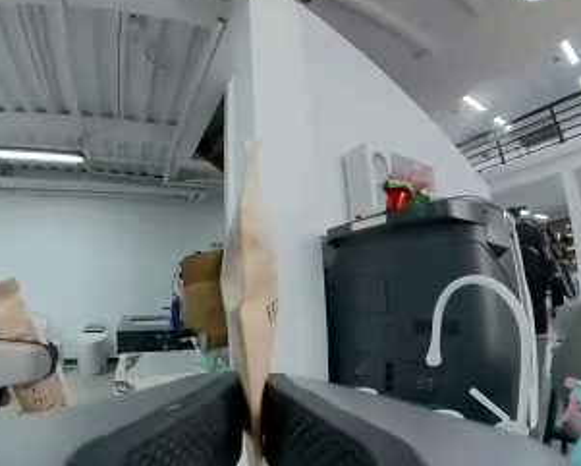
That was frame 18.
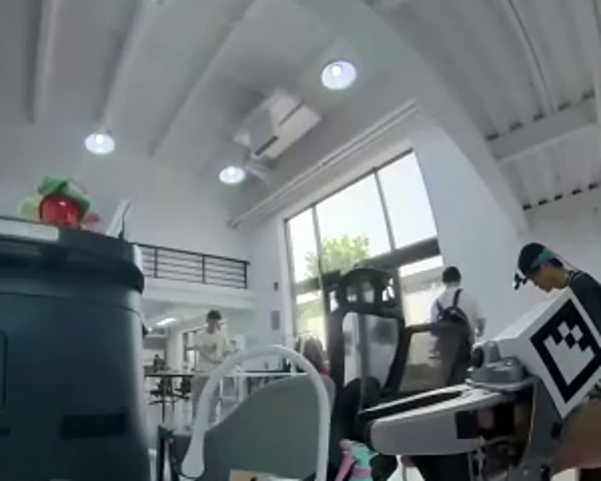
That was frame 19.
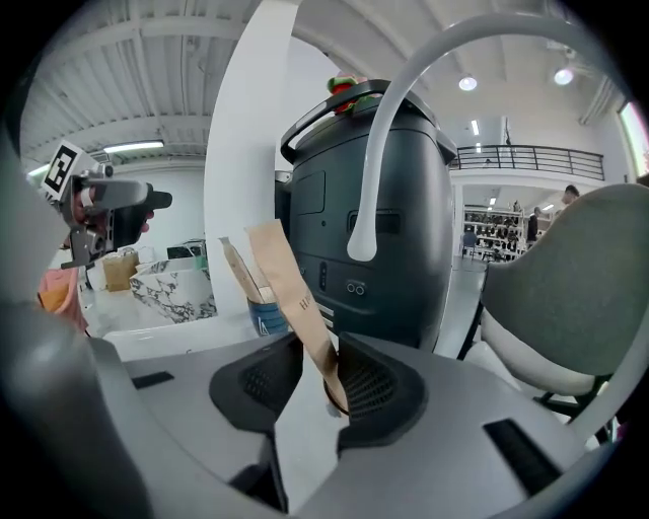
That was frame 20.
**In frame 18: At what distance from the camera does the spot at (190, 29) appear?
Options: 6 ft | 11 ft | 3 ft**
6 ft

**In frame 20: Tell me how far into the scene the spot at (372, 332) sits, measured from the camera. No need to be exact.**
1 ft

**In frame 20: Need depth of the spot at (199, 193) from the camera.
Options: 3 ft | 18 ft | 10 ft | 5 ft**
10 ft

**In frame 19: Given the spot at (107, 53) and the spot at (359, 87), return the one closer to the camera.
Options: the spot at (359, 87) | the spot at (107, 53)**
the spot at (107, 53)

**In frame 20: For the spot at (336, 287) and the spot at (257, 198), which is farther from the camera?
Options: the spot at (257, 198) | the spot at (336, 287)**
the spot at (257, 198)

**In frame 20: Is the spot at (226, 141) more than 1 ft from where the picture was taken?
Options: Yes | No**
Yes

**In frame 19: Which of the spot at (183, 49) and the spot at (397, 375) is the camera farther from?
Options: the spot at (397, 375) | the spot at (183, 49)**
the spot at (183, 49)

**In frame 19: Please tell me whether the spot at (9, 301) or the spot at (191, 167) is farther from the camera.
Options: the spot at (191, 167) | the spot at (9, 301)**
the spot at (191, 167)

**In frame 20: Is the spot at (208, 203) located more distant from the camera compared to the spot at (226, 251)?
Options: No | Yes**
Yes

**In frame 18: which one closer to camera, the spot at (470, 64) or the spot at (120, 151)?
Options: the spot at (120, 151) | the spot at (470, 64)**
the spot at (120, 151)

